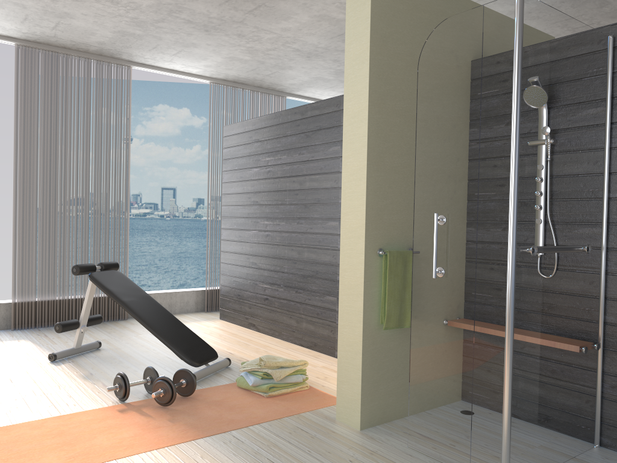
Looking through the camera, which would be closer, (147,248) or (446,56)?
(446,56)

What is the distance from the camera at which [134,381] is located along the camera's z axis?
363 centimetres

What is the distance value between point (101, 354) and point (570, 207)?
3.61 meters

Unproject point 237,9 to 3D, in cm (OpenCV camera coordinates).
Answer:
(-56, -175, 421)

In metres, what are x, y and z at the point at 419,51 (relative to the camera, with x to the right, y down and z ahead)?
(0.64, -1.03, 3.06)

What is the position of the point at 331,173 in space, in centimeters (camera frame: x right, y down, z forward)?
(19, -48, 444)

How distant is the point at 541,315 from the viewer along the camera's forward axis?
2.33 meters

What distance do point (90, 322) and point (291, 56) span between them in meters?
3.15

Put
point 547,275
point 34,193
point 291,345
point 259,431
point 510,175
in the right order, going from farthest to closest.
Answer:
point 34,193 > point 291,345 > point 259,431 > point 547,275 > point 510,175

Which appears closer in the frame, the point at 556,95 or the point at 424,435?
the point at 556,95

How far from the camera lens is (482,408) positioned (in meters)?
2.29

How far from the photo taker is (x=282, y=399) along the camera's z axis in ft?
10.9

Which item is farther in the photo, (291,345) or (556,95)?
(291,345)

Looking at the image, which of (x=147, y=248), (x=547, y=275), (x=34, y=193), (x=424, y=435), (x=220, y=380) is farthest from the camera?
(x=147, y=248)

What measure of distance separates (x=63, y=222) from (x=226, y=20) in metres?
2.61

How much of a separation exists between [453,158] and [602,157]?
2.69 feet

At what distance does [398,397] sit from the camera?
3.03 meters

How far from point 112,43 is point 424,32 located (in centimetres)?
330

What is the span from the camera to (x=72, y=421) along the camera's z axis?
9.50 ft

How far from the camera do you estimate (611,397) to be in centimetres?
268

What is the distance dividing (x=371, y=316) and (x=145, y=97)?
34.1 meters

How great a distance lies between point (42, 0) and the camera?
4.11 meters

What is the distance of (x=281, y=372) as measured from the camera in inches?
134
